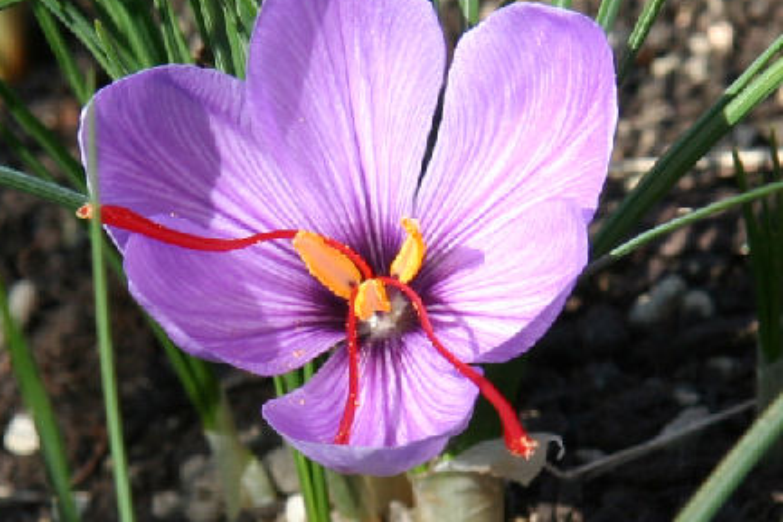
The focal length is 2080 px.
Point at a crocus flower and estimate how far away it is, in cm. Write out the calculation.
Position in the image: (364, 199)
Edge pixels: (131, 275), (613, 123)
Size in pixels = sqrt((613 - 131)**2 + (275 - 123)**2) = 505 px
Real size ~ 5.2 cm
Depth = focal length * real size / size in pixels = 2080 * 5.2 / 505 = 21.4 cm
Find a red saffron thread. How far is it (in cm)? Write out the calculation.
Position in the image: (174, 235)
Edge pixels: (76, 214), (290, 239)
Size in pixels = sqrt((290 - 76)**2 + (239 - 214)**2) = 215 px
Real size ~ 2.1 cm
Depth = focal length * real size / size in pixels = 2080 * 2.1 / 215 = 20.3 cm
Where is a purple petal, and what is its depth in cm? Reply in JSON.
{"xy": [346, 83], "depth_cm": 22.0}
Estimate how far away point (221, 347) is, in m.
0.209
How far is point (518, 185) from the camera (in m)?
0.216
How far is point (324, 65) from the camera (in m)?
0.218
